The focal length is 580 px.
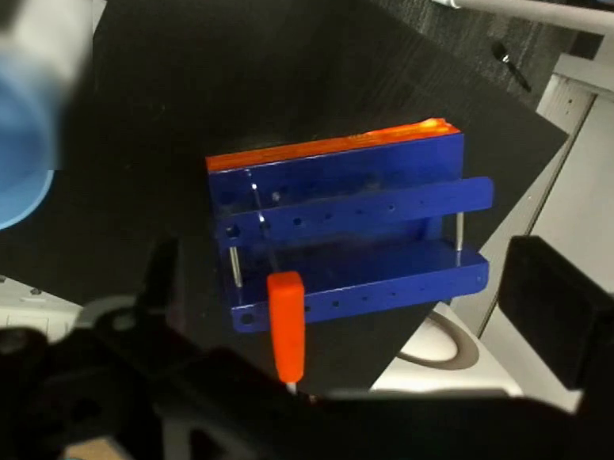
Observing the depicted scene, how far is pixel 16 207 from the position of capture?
307mm

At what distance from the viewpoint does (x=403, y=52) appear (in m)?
0.450

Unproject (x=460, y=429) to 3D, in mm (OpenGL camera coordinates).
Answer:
(23, -30, -89)

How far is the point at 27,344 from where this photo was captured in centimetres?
9.9

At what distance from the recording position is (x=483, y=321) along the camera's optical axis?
1961 millimetres

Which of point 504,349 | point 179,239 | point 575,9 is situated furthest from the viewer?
point 504,349

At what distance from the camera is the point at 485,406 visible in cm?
9.5

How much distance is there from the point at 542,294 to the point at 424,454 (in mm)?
79

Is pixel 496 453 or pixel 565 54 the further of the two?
pixel 565 54

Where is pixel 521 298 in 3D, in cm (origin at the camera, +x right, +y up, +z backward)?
(5.5, -1.8, -15.6)

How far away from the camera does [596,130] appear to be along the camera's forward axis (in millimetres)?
1632

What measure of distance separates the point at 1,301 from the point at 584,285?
1.465 metres

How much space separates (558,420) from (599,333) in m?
0.048

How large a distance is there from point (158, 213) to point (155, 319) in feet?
1.181

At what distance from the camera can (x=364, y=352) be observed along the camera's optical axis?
1.852 ft

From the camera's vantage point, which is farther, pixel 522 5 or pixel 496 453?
pixel 522 5

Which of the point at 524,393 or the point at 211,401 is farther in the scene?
the point at 524,393

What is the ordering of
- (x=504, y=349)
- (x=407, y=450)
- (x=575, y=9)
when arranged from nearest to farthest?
1. (x=407, y=450)
2. (x=575, y=9)
3. (x=504, y=349)

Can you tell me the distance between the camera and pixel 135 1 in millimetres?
396

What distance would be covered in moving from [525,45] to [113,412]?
1682mm

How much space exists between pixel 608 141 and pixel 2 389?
173.1 centimetres

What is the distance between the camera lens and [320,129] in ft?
1.509

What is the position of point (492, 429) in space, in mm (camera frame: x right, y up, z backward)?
(27, -30, -90)
